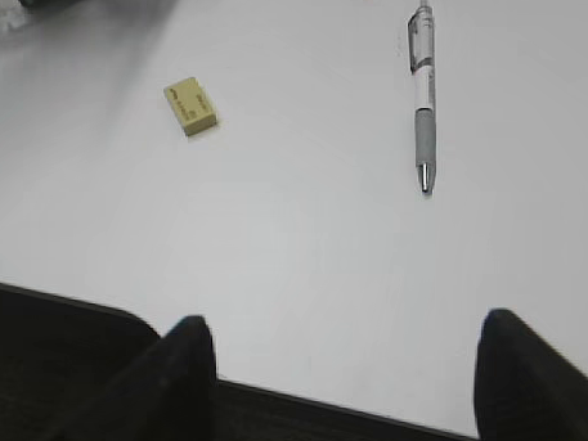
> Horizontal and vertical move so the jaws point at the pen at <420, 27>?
Right by 5.2 cm, up by 2.3 cm.
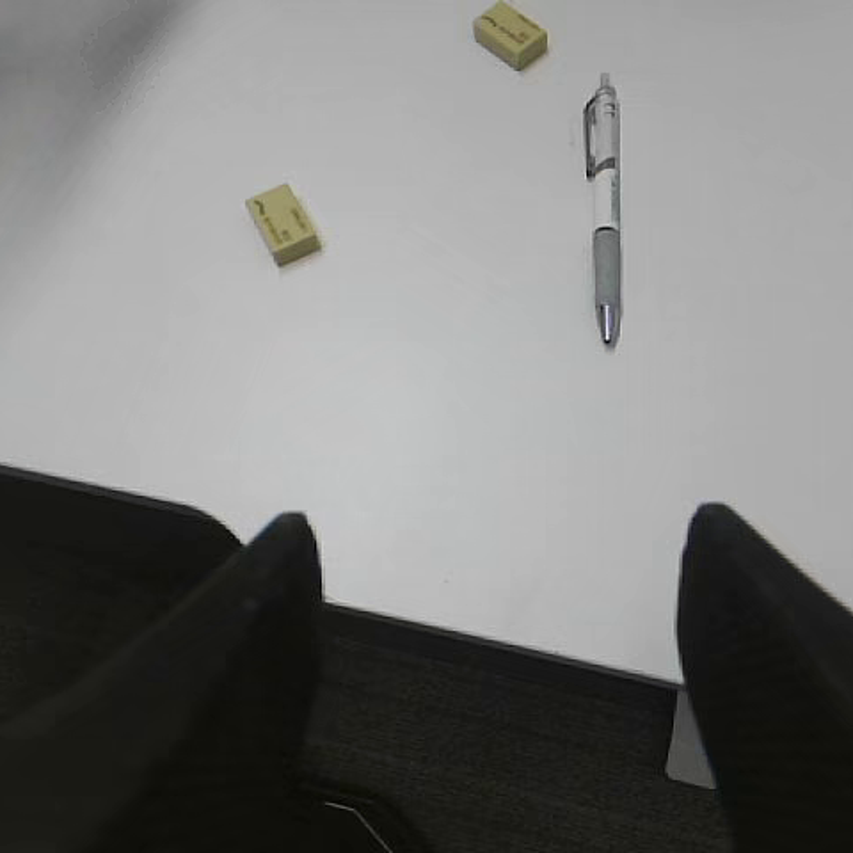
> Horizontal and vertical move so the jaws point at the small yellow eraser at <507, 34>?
Right by 0.8 cm, up by 5.6 cm.
